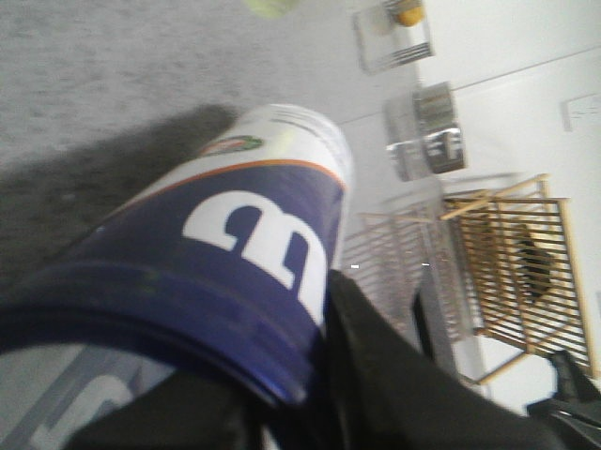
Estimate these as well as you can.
(1) From this vantage point, how far off is the surface at (249, 59), in mm? Tell me briefly.
Solution: Looks like 325 mm.
(2) How far away does the surface at (255, 264) sit from the point where this was shot, in mm? Tell me briefly.
Solution: Maybe 96 mm.
(3) ok so the surface at (146, 353) and the surface at (112, 175), which one is further away from the camera in this shot
Tell me briefly.
Solution: Looks like the surface at (112, 175).
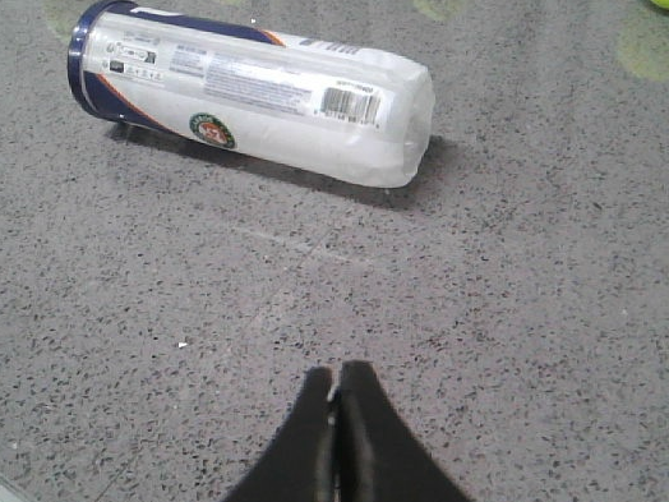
(4) From this vantage point, how far off is the surface at (658, 238), in mm? Tell me briefly.
Solution: Looks like 332 mm.
(5) How far away does the surface at (547, 53) sit from the point where this was shot, in mm? Tell me briefly.
Solution: Maybe 464 mm.
(6) ok so the surface at (513, 0) and the surface at (281, 197), which one is further away from the camera in this shot
Tell me briefly.
Solution: Looks like the surface at (513, 0).
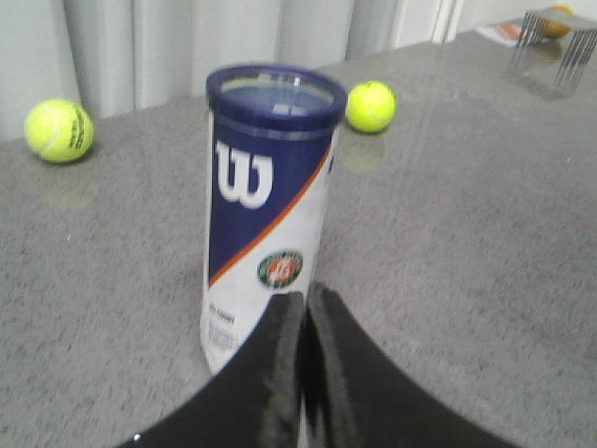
(7) From this vantage point, how far off is the surface at (528, 431), in mm? Tell me briefly.
Solution: Looks like 364 mm.
(8) How far away does the surface at (263, 109) sit from the point where this was shot, in mm? Tell me briefly.
Solution: Maybe 235 mm.
(9) ok so the surface at (49, 420) and the surface at (333, 288), which one is further away from the camera in this shot
Tell me briefly.
Solution: Looks like the surface at (333, 288).
